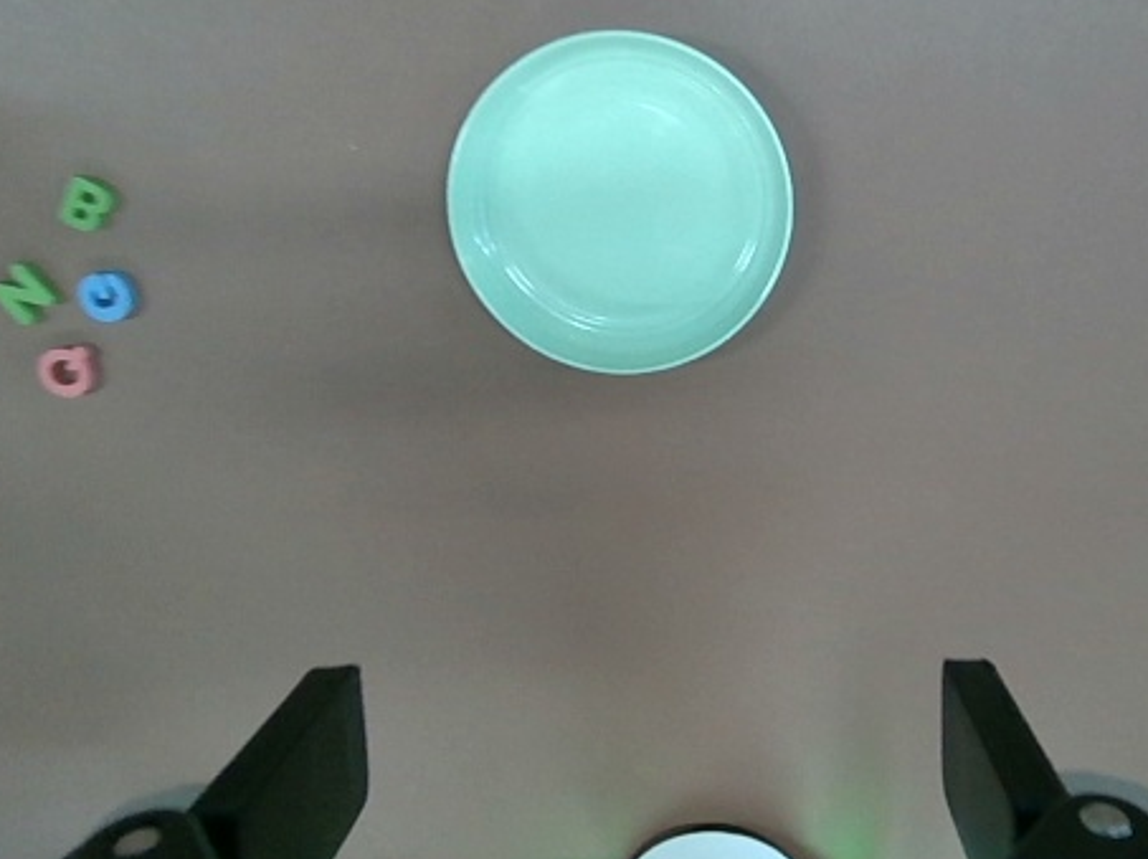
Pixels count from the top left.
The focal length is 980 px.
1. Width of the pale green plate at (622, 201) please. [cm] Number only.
19.9
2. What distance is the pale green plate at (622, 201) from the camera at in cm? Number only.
58.3
